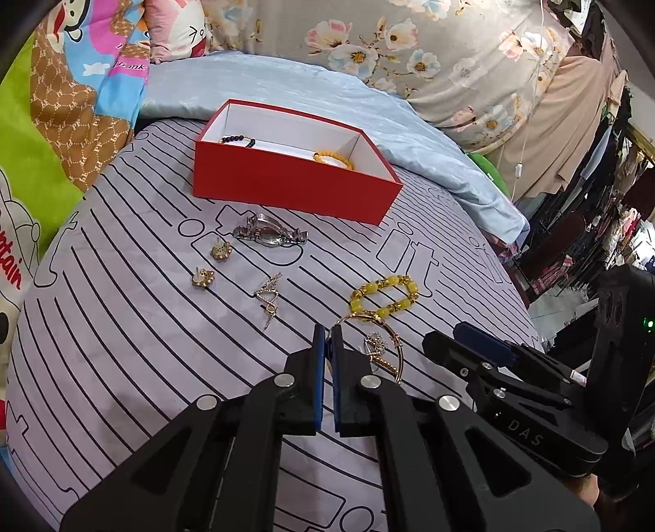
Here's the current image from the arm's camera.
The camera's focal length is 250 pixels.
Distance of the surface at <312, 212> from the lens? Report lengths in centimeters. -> 28
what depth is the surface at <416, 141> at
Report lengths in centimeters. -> 63
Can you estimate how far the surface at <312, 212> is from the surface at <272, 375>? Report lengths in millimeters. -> 183
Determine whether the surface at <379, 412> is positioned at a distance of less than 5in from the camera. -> yes
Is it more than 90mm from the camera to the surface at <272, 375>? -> yes
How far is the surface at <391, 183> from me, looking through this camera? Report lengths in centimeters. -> 26
